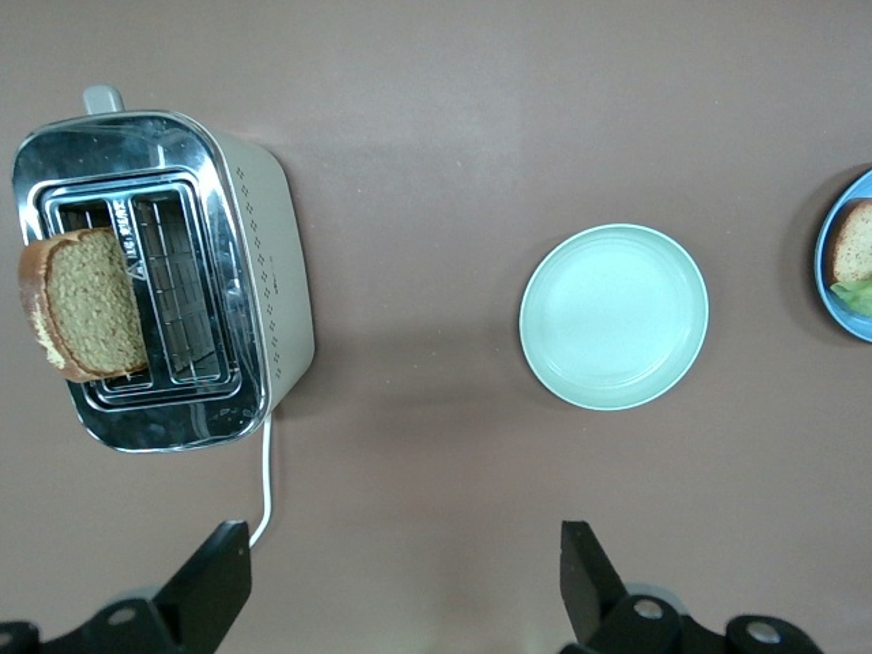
Decreasing the gripper's distance from the slice requires a lateral move to the left.
Going from the toaster at pixel x=195, y=203 to the slice at pixel x=74, y=282 in camera left/right, up/down and forward/back terms: 7.6 cm left, 5.6 cm down and 1.3 cm back.
